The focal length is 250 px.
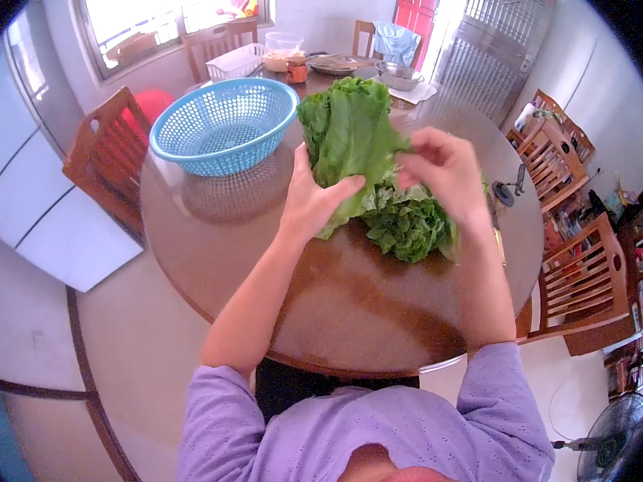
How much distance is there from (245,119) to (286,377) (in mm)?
636

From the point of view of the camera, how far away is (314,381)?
49.3cm

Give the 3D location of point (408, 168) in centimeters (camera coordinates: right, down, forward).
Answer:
(9.6, -8.1, 25.2)

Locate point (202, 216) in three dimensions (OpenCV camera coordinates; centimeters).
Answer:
(-26.6, -5.9, 50.8)

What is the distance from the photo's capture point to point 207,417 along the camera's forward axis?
0.192m

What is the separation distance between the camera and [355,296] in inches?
19.48

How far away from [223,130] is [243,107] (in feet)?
0.270

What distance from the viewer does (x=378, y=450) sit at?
0.504 ft

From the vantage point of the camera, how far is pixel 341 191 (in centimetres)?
27.7

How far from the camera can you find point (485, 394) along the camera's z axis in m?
0.197

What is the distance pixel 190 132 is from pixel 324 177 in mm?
443

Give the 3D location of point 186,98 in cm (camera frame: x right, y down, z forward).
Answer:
(-32.8, -36.5, 47.2)

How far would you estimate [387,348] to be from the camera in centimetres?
47.6

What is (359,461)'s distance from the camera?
0.483 feet

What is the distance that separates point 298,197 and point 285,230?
41 millimetres

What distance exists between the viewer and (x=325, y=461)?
163 millimetres

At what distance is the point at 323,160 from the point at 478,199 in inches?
7.23
